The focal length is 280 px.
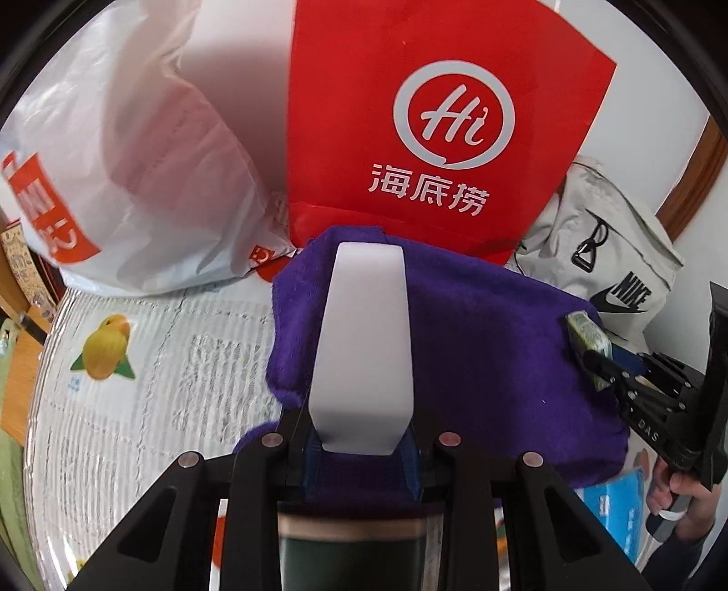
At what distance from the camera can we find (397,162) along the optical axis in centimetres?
18.1

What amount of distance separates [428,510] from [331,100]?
0.259 m

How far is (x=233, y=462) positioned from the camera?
7.2 centimetres

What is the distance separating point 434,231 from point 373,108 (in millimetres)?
122

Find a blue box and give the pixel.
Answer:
(614, 505)

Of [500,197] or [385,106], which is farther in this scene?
[500,197]

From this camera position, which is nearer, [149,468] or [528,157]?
[149,468]

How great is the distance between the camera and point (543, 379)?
228 millimetres

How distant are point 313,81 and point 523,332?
0.288 metres

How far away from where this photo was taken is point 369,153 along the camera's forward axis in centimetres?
17.7

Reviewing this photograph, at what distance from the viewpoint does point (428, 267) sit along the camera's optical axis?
0.249 metres

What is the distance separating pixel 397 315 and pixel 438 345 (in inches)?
5.66

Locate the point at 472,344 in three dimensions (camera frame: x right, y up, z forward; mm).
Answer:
(102, -26, 236)

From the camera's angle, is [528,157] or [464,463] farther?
[528,157]

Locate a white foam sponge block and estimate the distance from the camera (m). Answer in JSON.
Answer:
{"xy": [364, 346], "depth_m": 0.089}

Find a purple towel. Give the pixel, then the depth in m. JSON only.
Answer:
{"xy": [492, 359], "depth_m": 0.231}

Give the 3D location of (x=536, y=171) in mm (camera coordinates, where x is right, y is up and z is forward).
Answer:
(141, 115, 168)

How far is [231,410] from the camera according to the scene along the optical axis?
177 mm

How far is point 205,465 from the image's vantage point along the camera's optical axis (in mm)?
66

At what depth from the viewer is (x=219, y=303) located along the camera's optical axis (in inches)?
8.56

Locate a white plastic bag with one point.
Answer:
(128, 182)

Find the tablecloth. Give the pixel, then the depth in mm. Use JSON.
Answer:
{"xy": [150, 364], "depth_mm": 177}

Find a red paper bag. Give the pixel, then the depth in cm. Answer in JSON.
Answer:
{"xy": [437, 123], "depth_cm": 15.0}
